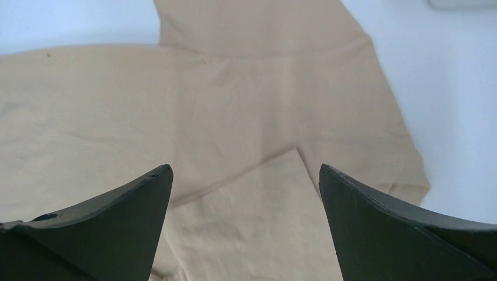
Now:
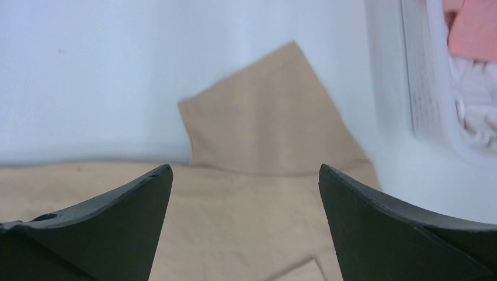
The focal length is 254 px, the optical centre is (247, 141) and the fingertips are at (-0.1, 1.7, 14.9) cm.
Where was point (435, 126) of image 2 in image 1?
out of view
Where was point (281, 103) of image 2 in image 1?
out of view
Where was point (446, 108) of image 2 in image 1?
out of view
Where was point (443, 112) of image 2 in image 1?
out of view
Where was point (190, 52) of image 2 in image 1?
out of view
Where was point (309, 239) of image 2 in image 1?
[292, 127]
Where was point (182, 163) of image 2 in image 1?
[151, 44]
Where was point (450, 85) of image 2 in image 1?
out of view
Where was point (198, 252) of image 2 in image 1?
[170, 142]
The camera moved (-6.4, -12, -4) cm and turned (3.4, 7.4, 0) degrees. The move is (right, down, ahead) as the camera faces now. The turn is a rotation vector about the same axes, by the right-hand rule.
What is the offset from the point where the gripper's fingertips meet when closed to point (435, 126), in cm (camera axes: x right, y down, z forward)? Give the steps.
In image 1: out of view, so can't triangulate
Depth by eye ≈ 27.0 cm
Right of the camera ≈ 20.3 cm
Down from the camera ≈ -1.6 cm
From the fingertips = (right, down, depth) - fingertips = (20.3, -1.6, 27.0) - (-0.1, 1.7, 14.9) = (20.4, -3.3, 12.1) cm
Would the fingertips close on that exact spot? no
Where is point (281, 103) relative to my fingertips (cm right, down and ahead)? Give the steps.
In image 1: out of view, so can't triangulate
Depth by eye ≈ 33.6 cm
Right of the camera = (x - centre x) × depth / focal length = (281 - 247) × 33.6 / 254 = 4.5 cm
Down from the camera = (y - centre y) × depth / focal length = (103 - 141) × 33.6 / 254 = -5.0 cm
From the fingertips = (right, down, depth) - fingertips = (4.5, -5.0, 33.6) - (-0.1, 1.7, 14.9) = (4.6, -6.7, 18.7) cm
Would the fingertips close on that exact spot? no
